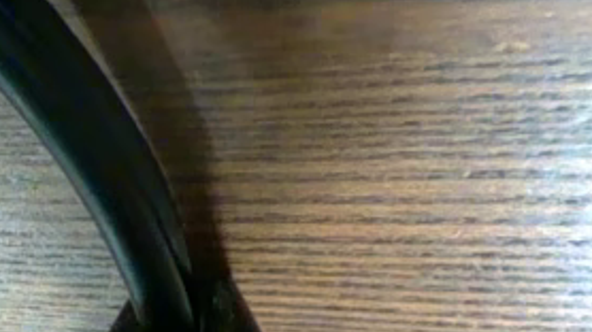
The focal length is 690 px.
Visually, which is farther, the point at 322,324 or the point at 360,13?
the point at 322,324

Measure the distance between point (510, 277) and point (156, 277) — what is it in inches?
1.71

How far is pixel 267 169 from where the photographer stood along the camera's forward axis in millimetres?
87

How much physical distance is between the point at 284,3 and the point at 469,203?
3.3 centimetres

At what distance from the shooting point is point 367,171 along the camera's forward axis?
0.085 meters

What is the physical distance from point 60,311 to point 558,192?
0.072 metres

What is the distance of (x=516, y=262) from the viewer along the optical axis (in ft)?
0.297

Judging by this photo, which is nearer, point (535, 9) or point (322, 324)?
point (535, 9)

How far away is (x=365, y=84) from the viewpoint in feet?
0.259

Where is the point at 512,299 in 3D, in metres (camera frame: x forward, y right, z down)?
(0.094, 0.026, 0.016)

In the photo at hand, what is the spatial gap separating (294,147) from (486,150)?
2.1 cm

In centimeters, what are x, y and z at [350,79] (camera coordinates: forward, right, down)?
(7.9, 0.6, -1.0)

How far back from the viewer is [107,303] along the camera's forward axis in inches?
4.08

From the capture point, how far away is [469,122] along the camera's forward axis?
81 mm

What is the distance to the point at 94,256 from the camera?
0.099 meters

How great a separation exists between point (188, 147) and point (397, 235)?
0.028 metres

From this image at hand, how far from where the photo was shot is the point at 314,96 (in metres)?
0.080

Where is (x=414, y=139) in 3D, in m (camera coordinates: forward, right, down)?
(0.082, 0.013, -0.003)

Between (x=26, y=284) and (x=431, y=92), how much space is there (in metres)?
0.067

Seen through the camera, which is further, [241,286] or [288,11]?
[241,286]

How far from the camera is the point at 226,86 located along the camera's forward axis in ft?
0.265
